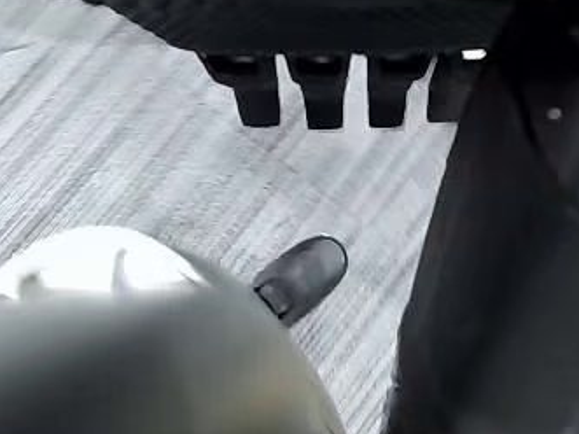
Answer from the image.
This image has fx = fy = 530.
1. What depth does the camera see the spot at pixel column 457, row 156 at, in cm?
The spot at pixel column 457, row 156 sits about 6.0 centimetres away.
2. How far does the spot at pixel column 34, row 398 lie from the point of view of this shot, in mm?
Somewhere near 122 millimetres.
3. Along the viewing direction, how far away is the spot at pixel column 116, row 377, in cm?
I'd say 12.7 centimetres.
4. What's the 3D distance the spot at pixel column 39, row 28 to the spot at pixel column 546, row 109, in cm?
It's about 72.3 centimetres.
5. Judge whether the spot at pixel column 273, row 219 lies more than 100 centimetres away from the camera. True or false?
false
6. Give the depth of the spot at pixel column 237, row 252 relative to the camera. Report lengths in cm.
Estimated at 61.6 centimetres.
